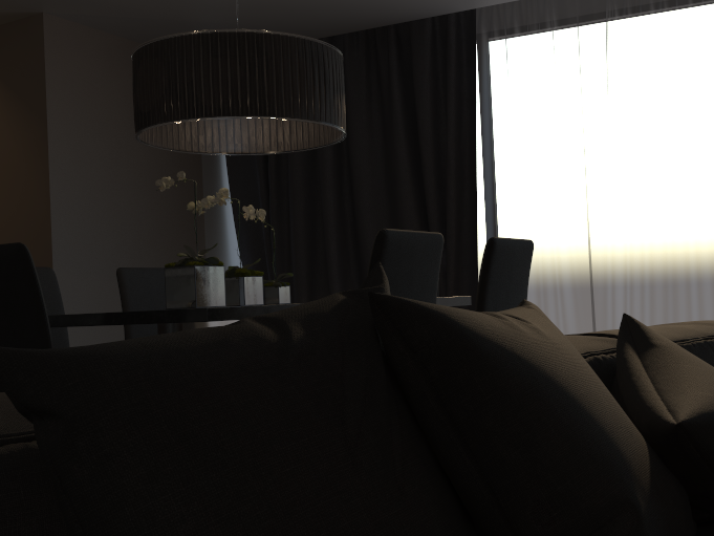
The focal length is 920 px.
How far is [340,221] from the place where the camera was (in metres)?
6.32

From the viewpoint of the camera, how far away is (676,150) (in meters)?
5.43

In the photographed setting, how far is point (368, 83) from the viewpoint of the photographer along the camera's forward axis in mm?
6260

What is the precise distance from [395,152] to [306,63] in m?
2.78

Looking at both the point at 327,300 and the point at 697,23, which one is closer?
the point at 327,300

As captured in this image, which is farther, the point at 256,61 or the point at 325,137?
the point at 325,137

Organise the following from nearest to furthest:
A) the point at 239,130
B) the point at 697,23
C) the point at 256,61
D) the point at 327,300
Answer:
the point at 327,300, the point at 256,61, the point at 239,130, the point at 697,23

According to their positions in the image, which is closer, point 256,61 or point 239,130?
point 256,61

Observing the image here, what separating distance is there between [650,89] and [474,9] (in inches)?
48.3

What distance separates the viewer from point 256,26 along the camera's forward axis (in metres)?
5.85

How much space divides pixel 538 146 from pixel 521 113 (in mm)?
248

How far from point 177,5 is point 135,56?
82.3 inches

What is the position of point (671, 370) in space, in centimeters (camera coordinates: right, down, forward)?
(45, 15, 129)

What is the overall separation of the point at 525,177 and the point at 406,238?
3326mm

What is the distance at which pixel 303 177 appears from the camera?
253 inches

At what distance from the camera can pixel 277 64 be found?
3281 mm

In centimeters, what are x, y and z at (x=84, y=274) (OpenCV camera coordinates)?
(-161, 4, 563)

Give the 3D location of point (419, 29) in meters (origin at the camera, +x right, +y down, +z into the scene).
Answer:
(0.41, -1.55, 6.00)

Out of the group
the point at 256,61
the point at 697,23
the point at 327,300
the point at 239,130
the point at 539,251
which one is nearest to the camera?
the point at 327,300

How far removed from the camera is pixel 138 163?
19.9 feet

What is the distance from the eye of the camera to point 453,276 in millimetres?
5920

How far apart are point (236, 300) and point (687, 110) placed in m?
3.19

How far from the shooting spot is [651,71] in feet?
17.9
